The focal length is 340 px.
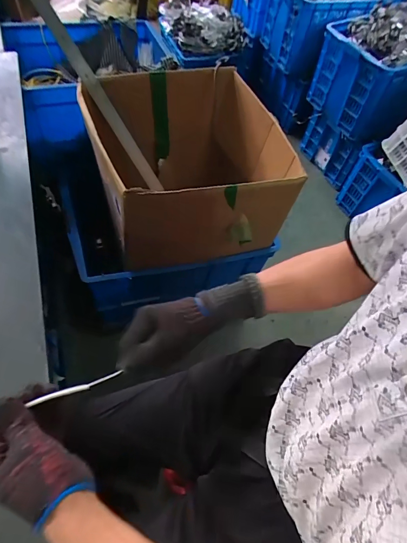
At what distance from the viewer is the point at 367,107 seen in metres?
1.646

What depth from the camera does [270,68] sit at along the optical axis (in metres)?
2.178

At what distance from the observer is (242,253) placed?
3.605 ft

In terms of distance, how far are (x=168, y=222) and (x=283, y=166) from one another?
0.482 m

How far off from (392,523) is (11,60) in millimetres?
1315

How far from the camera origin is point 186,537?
480 mm

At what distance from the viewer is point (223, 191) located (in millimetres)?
794

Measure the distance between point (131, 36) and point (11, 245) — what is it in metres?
1.109

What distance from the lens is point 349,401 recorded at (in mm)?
305

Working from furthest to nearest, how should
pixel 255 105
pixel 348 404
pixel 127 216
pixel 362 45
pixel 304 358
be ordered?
1. pixel 362 45
2. pixel 255 105
3. pixel 127 216
4. pixel 304 358
5. pixel 348 404

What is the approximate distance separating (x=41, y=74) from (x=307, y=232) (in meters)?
1.696

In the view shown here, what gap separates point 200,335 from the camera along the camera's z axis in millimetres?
464

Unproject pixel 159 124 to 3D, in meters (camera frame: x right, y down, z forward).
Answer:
(-0.148, -0.492, 1.136)

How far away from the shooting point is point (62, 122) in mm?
1074

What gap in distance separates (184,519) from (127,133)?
1.052 meters

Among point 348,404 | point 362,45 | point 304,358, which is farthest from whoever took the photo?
point 362,45

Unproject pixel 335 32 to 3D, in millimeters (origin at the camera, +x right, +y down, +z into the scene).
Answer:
(678, -1221, 1738)

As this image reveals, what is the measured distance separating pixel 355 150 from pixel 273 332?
1375 mm

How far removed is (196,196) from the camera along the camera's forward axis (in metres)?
0.801

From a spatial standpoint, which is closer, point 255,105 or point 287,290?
point 287,290

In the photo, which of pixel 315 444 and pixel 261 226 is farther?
pixel 261 226

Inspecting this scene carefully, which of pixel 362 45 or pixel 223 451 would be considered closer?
pixel 223 451

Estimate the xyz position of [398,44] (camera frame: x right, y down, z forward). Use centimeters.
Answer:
(91.1, -106.0, 158.4)
